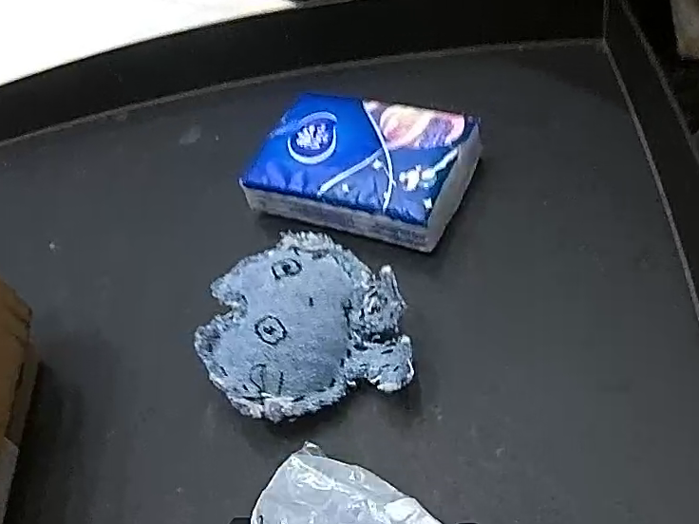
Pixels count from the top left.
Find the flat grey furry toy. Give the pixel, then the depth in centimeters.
column 305, row 338, 21 cm
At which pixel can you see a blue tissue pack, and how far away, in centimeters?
column 367, row 167, 23 cm
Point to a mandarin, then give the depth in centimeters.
mandarin not visible
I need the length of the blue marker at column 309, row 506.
blue marker not visible
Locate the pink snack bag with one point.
pink snack bag not visible
